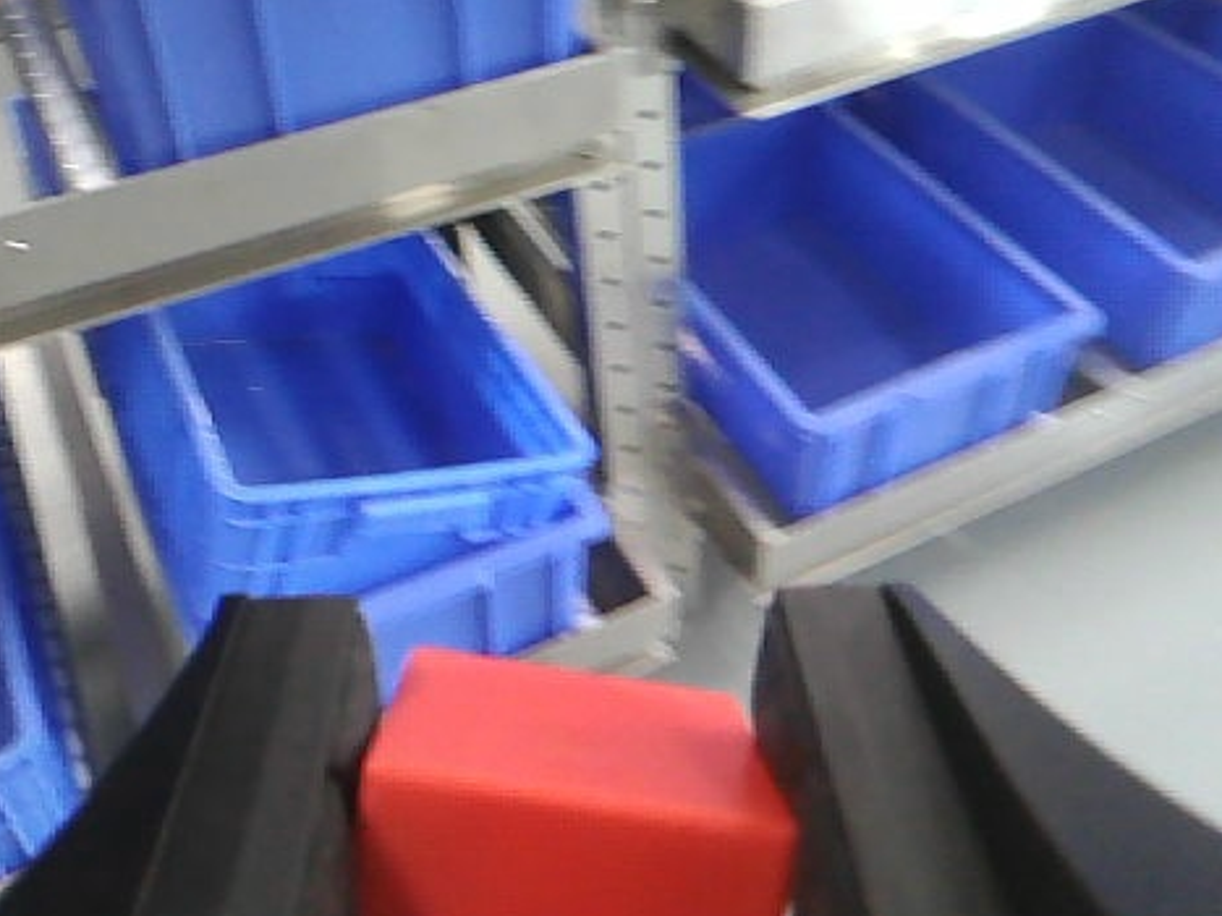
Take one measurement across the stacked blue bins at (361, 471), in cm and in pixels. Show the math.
Actual size ≈ 40.1 cm
Endpoints: (151, 536), (572, 408)
Size in the image = sqrt((572 - 151)^2 + (536 - 408)^2) = 440 px
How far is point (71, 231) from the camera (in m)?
0.842
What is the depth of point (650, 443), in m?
1.358
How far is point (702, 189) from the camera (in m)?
1.624
